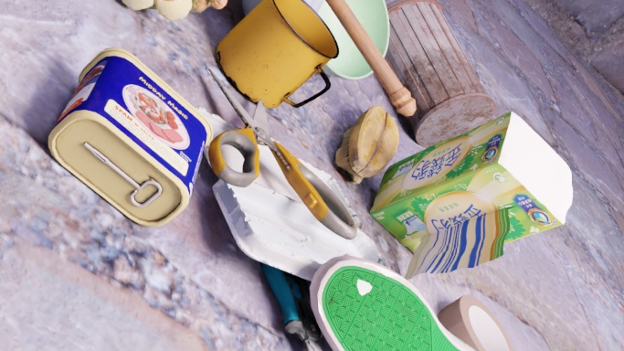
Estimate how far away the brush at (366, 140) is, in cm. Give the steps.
Opposite edges: (394, 118), (344, 172)
True size across the view ≈ 8.8 cm
Size in the image = √((394 − 344)² + (172 − 118)²) = 74 px
Focal length ≈ 840 px
Depth = focal length × true size ÷ size in the image = 840 × 8.8 ÷ 74 = 99.9 cm
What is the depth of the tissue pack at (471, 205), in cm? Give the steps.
Opposite edges: (392, 235), (557, 153)
True size across the view ≈ 19.3 cm
Size in the image = √((557 − 392)² + (235 − 153)²) = 184 px
Depth = focal length × true size ÷ size in the image = 840 × 19.3 ÷ 184 = 88.1 cm
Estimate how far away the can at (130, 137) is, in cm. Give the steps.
Opposite edges: (72, 94), (192, 190)
True size across the view ≈ 11.6 cm
Size in the image = √((192 − 72)² + (190 − 94)²) = 154 px
Depth = focal length × true size ÷ size in the image = 840 × 11.6 ÷ 154 = 63.3 cm
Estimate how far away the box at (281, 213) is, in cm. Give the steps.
Opposite edges: (259, 154), (383, 262)
True size across the view ≈ 15.0 cm
Size in the image = √((383 − 259)² + (262 − 154)²) = 164 px
Depth = focal length × true size ÷ size in the image = 840 × 15.0 ÷ 164 = 76.8 cm
